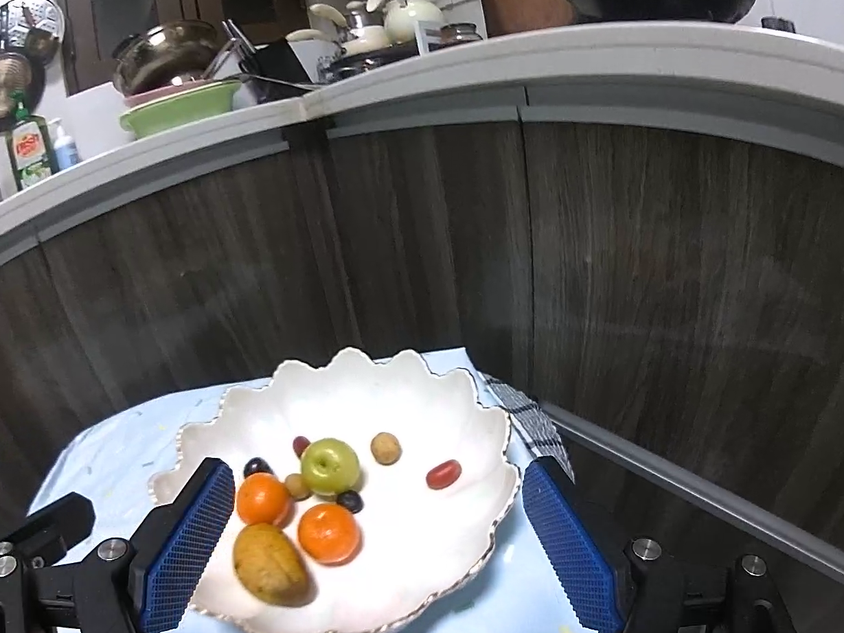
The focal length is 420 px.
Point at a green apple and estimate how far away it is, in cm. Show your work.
Location: (329, 467)
Opposite edges: (301, 476), (357, 459)
Size in the image = √((357 − 301)² + (476 − 459)²) = 59 px
True size ≈ 4.7 cm
Depth = focal length × true size / size in the image = 420 × 4.7 / 59 = 33.5 cm
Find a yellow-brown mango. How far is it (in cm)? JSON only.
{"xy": [272, 566], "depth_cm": 25.2}
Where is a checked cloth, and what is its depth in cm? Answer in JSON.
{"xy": [533, 422], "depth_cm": 38.2}
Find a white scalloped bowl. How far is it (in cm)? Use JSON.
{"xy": [441, 532], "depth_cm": 28.8}
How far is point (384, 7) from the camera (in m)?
0.883
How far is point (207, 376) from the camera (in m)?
0.641
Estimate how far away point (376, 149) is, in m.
0.512
